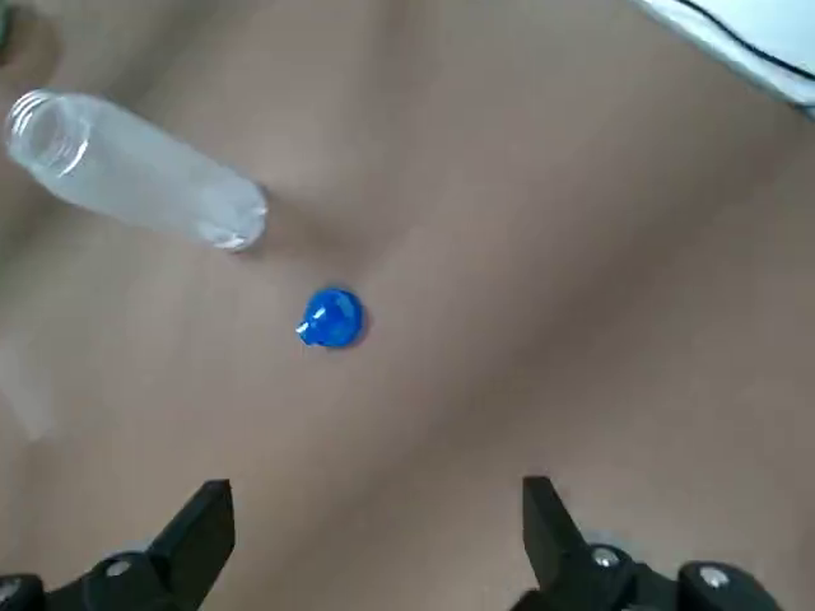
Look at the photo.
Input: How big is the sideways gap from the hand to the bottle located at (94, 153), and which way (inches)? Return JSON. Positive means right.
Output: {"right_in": -9.2}
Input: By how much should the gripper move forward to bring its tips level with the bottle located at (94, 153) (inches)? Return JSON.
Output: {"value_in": 9.3}
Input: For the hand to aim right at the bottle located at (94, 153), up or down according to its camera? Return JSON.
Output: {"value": "up"}
